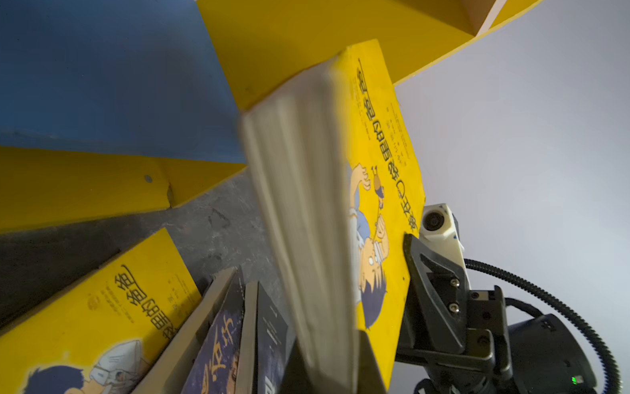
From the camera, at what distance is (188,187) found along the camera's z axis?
364mm

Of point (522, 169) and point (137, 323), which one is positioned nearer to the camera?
point (137, 323)

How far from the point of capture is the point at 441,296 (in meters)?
0.174

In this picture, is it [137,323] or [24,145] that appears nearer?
[24,145]

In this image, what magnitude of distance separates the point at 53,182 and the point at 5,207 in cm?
4.0

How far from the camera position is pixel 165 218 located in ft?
1.168

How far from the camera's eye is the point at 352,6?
0.927 ft

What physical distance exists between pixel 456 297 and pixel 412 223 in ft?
0.170

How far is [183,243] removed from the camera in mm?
365

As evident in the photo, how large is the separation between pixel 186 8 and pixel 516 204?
27.48 inches

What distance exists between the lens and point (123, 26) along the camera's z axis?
0.208 meters

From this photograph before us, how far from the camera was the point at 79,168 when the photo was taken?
0.895 ft

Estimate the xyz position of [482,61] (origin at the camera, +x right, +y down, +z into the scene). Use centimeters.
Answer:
(38.3, -28.8, 59.8)

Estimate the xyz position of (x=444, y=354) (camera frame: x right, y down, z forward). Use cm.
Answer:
(4.0, 4.5, 8.1)

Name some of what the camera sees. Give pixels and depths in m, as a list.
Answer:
- yellow book [377, 208]: 0.129 m

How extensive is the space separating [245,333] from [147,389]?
0.145 metres

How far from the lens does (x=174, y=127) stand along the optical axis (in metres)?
0.216

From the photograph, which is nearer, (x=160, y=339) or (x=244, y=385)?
(x=160, y=339)
